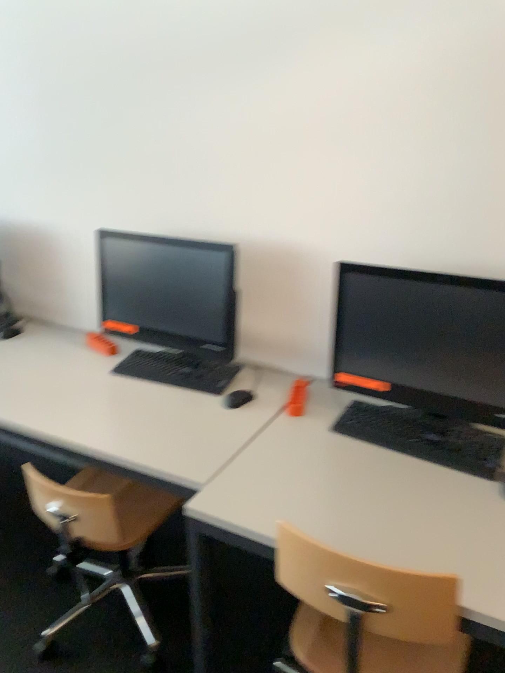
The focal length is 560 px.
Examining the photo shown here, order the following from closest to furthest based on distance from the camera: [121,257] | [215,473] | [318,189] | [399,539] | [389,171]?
[399,539], [215,473], [389,171], [318,189], [121,257]

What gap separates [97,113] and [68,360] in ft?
3.09

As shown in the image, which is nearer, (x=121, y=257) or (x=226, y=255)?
(x=226, y=255)

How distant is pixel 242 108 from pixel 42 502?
145 cm

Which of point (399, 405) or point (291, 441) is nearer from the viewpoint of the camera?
point (291, 441)

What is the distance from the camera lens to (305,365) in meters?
1.98

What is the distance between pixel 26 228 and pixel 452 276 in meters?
1.88

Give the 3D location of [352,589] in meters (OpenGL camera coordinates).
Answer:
(0.19, -0.50, -1.08)

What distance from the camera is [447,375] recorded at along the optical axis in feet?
4.91

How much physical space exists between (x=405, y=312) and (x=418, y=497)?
0.49 m

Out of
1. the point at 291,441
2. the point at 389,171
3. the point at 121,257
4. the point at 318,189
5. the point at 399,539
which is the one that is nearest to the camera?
the point at 399,539

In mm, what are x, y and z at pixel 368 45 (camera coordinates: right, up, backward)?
(327, 797, -1569)

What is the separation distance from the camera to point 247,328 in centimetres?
204

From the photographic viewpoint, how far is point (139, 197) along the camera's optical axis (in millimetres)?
2150

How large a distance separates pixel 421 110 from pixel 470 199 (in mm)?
284

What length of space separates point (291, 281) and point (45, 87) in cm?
128

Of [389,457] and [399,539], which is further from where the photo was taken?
[389,457]

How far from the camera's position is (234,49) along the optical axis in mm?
1776

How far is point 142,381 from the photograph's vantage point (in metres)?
1.89

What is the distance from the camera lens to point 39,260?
2.54 meters

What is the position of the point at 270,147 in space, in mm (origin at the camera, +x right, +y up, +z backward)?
(63, 590, -1814)

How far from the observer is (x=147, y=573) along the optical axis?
1948 millimetres

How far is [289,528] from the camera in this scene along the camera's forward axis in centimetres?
115
